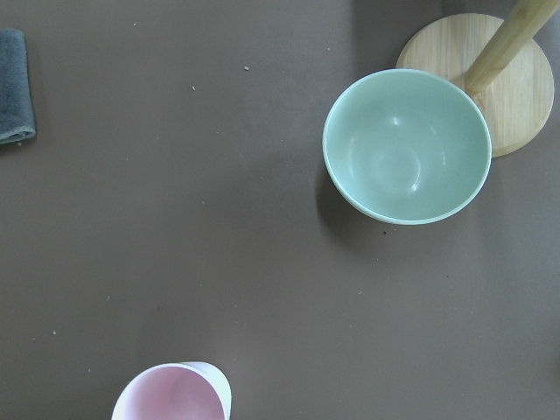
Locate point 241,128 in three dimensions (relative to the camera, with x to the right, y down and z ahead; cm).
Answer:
(-3.9, -7.9, 39.6)

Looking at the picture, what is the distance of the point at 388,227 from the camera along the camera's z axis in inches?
14.53

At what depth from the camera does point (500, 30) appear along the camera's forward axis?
1.033 ft

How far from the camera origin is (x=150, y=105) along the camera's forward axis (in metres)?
0.405

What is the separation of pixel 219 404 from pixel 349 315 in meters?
0.132

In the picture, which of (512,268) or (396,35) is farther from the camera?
(396,35)

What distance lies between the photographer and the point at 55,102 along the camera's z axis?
40.9 cm

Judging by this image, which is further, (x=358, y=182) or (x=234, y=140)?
(x=234, y=140)

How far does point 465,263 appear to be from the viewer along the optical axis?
359 mm

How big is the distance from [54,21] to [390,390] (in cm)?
49.5

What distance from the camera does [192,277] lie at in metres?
0.365

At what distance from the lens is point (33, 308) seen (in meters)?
0.363

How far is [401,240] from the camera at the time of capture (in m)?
0.366

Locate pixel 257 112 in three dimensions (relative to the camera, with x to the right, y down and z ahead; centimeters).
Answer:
(-2.3, -9.5, 39.9)

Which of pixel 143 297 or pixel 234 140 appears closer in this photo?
pixel 143 297

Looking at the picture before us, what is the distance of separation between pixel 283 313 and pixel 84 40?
348mm

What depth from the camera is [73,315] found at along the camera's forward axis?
36.1cm

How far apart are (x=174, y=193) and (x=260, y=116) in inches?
4.41

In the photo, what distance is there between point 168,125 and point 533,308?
373 millimetres

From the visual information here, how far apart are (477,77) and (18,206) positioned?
1.457 ft

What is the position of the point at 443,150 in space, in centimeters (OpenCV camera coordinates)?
(14.3, -5.1, 35.7)
